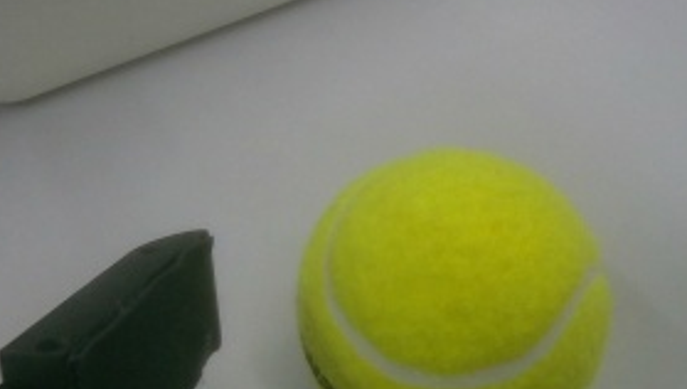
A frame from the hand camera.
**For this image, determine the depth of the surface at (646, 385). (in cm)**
It's about 12.9 centimetres away.

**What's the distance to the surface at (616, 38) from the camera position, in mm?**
The depth is 222 millimetres.

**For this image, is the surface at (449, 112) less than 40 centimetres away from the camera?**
yes

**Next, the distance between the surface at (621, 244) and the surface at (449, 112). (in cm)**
8.1 centimetres or so.

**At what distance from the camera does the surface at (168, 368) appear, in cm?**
About 8.0 centimetres from the camera.

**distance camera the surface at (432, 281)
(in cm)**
Its depth is about 8.7 centimetres.

